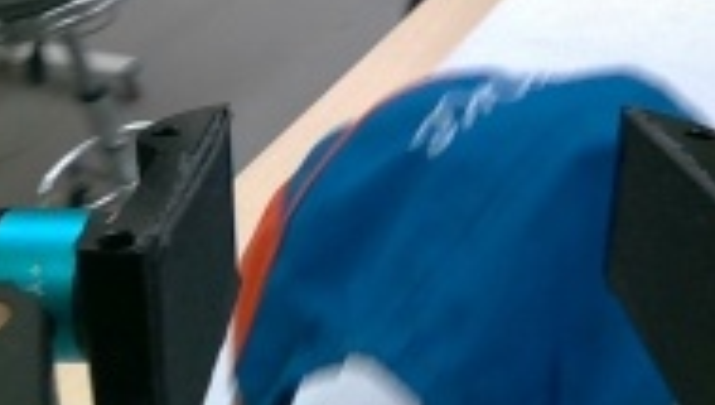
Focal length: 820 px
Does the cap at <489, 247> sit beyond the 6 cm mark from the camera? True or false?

true

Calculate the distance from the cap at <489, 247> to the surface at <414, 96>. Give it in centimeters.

4.3 cm

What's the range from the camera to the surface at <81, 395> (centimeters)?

45.3 cm

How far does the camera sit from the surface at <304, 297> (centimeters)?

16.2 cm

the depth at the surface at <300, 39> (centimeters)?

187.1 cm

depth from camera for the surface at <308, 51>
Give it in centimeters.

182.8 cm

